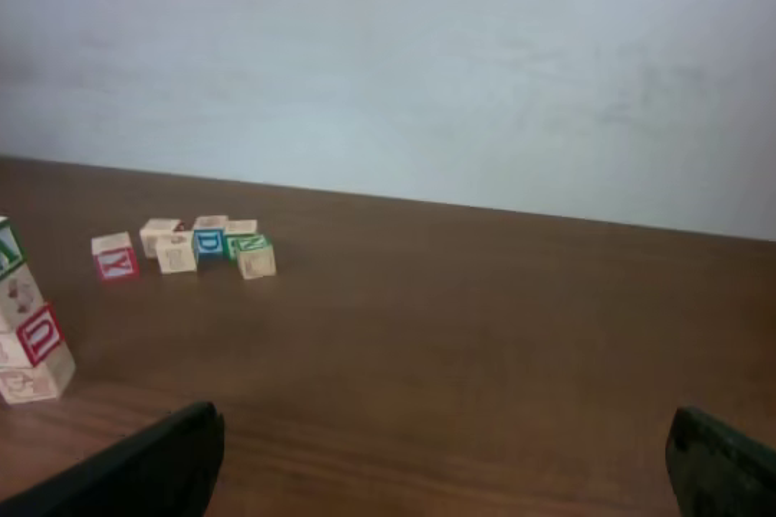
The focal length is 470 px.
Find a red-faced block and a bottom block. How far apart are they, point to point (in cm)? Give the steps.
Red-faced block: pixel (112, 250), depth: about 42.1 cm
Bottom block: pixel (26, 385), depth: about 29.9 cm
Difference in the image plane: about 9.4 cm
Depth difference = 42.1 - 29.9 = 12.2 cm
Straight-line distance = sqrt(difference in the image plane^2 + depth difference^2) = sqrt(9.4^2 + 12.2^2) = 15.4 cm
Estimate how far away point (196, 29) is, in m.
0.567
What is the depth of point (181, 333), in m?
0.371
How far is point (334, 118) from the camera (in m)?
0.598
